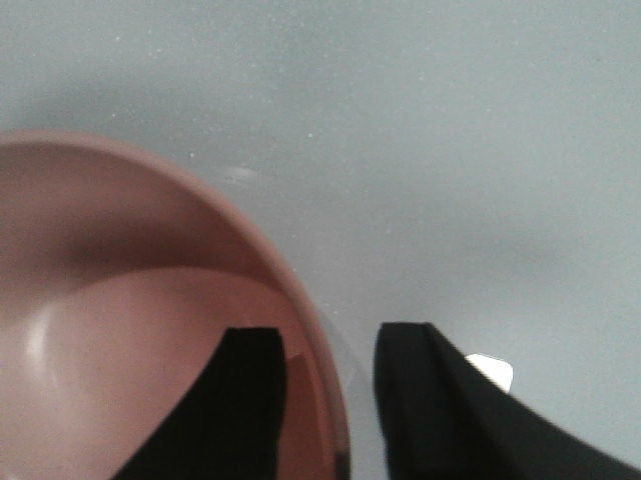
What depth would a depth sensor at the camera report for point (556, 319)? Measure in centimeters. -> 15.5
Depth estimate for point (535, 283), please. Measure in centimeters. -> 15.5
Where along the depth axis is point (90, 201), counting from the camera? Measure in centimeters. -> 12.6
